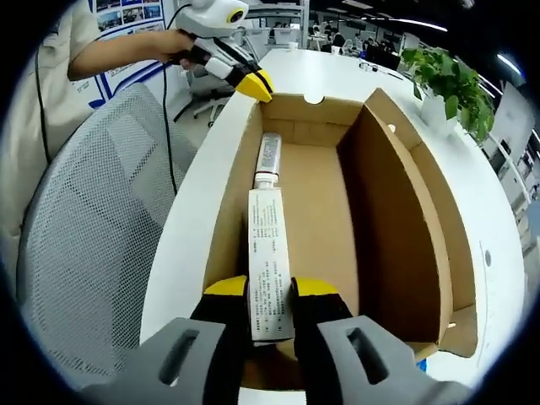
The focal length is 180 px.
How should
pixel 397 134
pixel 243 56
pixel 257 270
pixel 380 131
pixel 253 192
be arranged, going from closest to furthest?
pixel 257 270
pixel 253 192
pixel 380 131
pixel 243 56
pixel 397 134

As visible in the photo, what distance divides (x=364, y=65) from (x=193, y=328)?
48.38 inches

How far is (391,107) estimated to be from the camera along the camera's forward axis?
0.200 m

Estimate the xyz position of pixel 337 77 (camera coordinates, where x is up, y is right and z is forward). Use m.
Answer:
(0.482, 0.261, 0.549)

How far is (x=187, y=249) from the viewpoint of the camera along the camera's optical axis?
0.183 metres

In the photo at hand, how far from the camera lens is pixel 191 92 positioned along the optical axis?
5.145 ft

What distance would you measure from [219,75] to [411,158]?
32.6 cm

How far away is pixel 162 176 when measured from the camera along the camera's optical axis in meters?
0.243

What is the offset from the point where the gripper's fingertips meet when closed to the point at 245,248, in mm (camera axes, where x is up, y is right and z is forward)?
(7, -36, 41)

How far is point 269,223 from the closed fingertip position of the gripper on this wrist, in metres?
0.040

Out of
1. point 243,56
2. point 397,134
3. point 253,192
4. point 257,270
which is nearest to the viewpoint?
point 257,270

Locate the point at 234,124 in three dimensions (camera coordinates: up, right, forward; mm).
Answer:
(147, -73, 324)

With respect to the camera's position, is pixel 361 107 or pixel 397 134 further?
pixel 397 134

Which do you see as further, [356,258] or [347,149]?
[347,149]

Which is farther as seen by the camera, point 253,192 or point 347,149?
point 347,149

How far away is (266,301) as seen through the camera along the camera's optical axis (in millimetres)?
96

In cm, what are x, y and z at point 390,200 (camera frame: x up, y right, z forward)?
(-0.1, 11.9, 14.9)

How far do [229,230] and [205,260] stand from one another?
7.5 cm

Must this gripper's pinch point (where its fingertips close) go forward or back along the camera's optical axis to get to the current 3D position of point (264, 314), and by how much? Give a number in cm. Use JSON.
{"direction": "back", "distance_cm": 3.7}

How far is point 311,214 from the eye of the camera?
20.3 cm

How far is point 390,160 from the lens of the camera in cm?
15.3

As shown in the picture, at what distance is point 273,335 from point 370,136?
9.06 inches

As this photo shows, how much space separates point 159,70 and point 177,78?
379mm

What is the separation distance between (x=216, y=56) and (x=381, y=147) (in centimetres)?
22.2

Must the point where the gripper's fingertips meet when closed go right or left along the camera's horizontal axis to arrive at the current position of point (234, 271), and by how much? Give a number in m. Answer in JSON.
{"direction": "left", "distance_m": 0.042}

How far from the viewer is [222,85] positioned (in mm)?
1559

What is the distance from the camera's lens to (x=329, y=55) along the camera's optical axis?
0.957m
